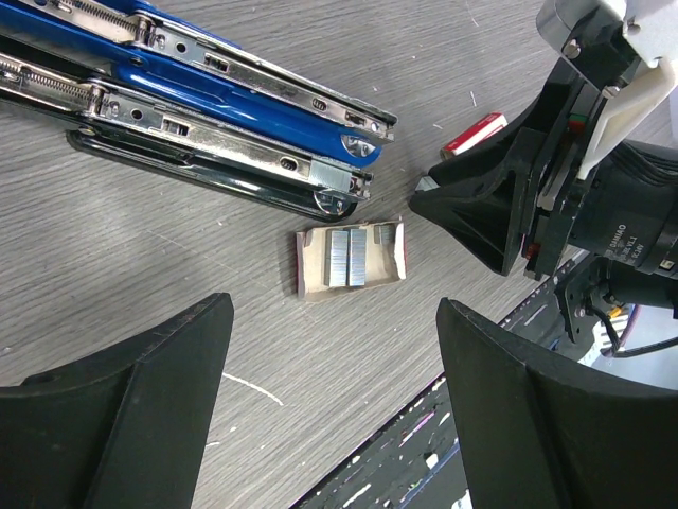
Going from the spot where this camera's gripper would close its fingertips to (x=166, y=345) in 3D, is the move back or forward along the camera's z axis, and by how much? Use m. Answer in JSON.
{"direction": "back", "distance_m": 0.054}

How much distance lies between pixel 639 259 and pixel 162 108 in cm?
22.4

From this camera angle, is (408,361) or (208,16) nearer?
(208,16)

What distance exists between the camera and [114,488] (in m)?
0.075

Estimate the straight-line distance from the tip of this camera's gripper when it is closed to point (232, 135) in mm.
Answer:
97

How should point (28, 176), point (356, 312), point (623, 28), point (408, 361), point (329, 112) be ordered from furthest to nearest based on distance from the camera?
point (408, 361) → point (356, 312) → point (329, 112) → point (28, 176) → point (623, 28)

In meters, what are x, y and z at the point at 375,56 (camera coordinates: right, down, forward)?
(0.024, -0.130, 0.270)

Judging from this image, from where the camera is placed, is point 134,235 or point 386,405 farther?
point 386,405

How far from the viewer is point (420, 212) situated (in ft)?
0.930

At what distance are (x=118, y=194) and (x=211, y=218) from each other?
0.045 metres

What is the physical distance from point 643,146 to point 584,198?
46 mm

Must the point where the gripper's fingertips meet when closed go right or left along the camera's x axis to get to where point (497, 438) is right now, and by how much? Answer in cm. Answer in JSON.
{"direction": "right", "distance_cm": 3.8}

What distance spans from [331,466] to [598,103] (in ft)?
0.814

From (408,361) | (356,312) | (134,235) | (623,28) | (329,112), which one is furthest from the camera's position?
(408,361)

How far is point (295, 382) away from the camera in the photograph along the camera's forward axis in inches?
9.78

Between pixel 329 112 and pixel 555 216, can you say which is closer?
pixel 555 216

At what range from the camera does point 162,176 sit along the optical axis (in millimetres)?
201

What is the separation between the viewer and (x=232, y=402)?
227 millimetres

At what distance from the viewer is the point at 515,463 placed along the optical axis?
0.083m

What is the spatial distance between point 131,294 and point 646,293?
0.462 m

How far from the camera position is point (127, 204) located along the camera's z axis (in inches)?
7.58

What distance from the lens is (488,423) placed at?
0.098 meters

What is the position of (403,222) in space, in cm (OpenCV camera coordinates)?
(4.2, -2.3, 27.6)

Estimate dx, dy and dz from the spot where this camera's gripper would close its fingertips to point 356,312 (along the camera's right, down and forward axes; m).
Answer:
(0.014, 0.020, 0.123)

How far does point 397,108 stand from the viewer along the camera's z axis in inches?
11.13

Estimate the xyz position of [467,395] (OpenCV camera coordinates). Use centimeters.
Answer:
(3.5, 3.8, 11.3)

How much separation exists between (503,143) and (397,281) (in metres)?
0.112
